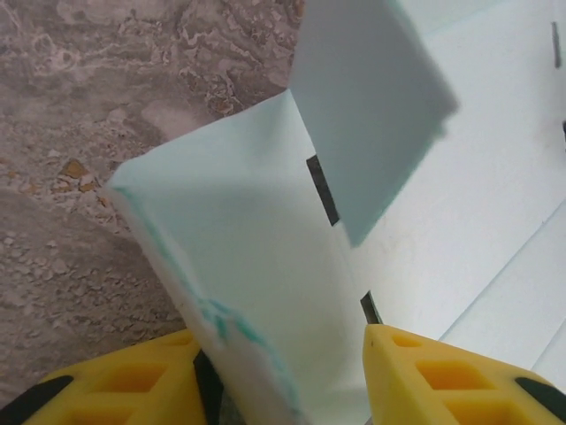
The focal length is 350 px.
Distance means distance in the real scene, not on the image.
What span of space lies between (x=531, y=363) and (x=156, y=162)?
16.4 cm

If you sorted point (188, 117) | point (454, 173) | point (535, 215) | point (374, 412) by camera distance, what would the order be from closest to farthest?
point (374, 412) → point (188, 117) → point (454, 173) → point (535, 215)

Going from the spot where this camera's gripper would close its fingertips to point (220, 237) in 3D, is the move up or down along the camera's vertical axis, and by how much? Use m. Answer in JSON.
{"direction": "up", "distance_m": 0.028}

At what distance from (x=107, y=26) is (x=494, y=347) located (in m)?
0.18

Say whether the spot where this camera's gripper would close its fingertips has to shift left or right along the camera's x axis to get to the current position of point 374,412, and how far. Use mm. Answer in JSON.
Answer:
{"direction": "right", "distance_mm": 20}

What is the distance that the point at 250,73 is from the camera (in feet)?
0.38

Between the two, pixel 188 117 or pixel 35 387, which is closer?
pixel 35 387

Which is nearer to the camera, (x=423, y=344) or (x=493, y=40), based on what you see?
(x=423, y=344)

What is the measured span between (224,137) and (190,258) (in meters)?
0.04

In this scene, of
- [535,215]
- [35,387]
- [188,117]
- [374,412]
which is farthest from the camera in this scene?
[535,215]

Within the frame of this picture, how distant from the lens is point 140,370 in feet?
0.23

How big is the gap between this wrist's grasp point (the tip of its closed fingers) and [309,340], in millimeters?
14

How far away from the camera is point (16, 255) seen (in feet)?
0.27

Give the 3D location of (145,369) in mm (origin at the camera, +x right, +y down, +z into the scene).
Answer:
(-29, 32, 70)

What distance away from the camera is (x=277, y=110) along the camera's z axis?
0.366 feet

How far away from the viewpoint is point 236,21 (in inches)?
4.59

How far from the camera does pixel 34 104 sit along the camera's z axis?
0.09 meters

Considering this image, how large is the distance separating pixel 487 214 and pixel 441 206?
0.087 ft

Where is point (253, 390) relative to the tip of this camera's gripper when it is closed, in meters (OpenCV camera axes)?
(-0.010, 0.009, -0.007)

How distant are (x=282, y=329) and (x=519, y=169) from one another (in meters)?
0.13

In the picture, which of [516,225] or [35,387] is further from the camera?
[516,225]

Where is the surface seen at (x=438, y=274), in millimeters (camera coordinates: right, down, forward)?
(56, 23, 128)

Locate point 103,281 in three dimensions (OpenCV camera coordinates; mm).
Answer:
(-47, 17, 88)

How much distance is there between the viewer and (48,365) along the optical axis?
0.08 meters

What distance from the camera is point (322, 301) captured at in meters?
0.11

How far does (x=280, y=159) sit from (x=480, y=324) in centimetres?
10.2

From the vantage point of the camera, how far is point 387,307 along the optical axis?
0.385 feet
